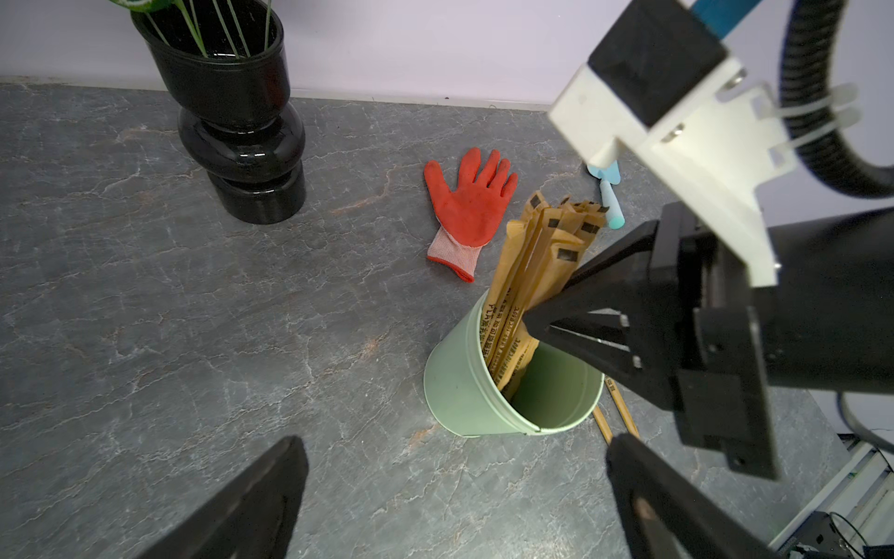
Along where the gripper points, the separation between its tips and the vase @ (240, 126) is 22.2 cm.
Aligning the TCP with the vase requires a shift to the left.
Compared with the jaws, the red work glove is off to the right.
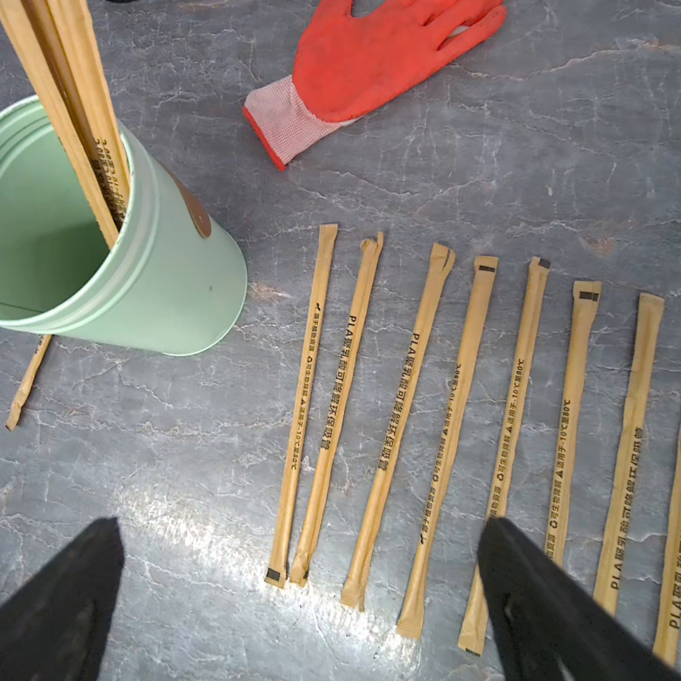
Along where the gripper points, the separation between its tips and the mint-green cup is 14.6 cm.
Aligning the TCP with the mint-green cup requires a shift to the left.
